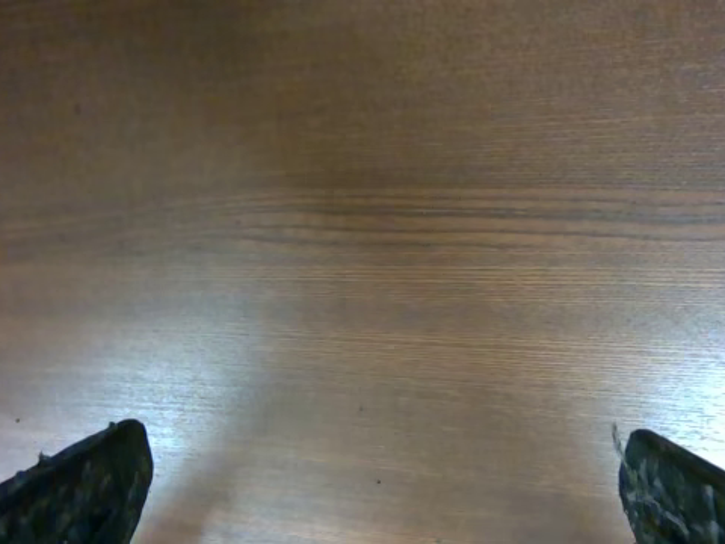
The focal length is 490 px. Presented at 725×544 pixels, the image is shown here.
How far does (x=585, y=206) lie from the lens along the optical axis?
28.1cm

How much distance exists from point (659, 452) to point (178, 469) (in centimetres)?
43.2

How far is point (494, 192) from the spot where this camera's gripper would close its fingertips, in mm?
230

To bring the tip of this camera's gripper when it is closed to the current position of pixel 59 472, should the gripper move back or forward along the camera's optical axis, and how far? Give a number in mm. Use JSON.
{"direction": "back", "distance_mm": 22}

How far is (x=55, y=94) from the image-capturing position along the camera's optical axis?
37.0 cm

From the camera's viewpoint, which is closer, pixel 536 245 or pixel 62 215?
pixel 536 245

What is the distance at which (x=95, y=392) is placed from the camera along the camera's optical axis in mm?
435

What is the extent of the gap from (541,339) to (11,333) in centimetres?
44.7

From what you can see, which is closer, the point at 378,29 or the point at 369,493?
the point at 378,29

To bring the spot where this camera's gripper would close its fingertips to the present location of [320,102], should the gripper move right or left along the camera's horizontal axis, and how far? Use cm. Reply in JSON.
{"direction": "left", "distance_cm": 3.1}

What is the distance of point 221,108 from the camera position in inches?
13.17

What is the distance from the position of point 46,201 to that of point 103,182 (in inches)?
2.36

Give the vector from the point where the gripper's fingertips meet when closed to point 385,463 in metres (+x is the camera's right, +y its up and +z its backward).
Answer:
(0.013, -0.109, -0.273)

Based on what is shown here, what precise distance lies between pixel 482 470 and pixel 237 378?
0.196m

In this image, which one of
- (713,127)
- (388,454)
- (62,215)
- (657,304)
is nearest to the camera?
(713,127)

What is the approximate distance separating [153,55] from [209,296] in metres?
0.172

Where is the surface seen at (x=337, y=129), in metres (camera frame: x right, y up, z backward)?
(-0.015, 0.091, -0.314)

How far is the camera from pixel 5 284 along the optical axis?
0.434 metres

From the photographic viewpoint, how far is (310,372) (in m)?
0.367

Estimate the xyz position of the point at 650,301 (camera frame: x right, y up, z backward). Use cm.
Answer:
(17.3, -1.8, -28.3)

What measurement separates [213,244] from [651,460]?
0.326 meters

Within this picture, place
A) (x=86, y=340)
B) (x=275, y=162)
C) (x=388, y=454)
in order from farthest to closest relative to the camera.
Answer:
(x=86, y=340) → (x=388, y=454) → (x=275, y=162)

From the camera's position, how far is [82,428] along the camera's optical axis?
452mm

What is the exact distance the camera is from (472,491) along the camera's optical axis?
1.155ft

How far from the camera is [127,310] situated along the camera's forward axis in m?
0.402

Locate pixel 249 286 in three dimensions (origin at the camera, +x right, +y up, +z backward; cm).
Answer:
(-8.1, -1.0, -36.3)

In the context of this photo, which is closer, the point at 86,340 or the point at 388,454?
the point at 388,454
